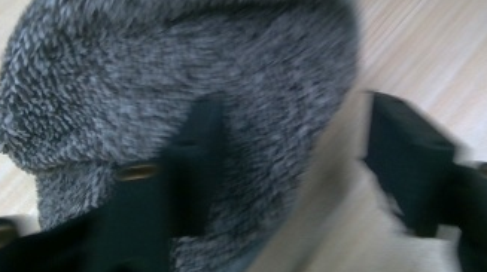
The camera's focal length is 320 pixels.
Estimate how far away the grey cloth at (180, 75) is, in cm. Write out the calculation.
Real size ≈ 10.6 cm
Edge pixels: (22, 17), (322, 127)
Size in the image = √((322 − 22)² + (127 − 17)²) = 320 px
Distance from the camera = focal length × real size ÷ size in the image = 320 × 10.6 ÷ 320 = 10.6 cm
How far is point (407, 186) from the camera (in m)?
0.077
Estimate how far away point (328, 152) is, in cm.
12.3
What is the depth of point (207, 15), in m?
0.114
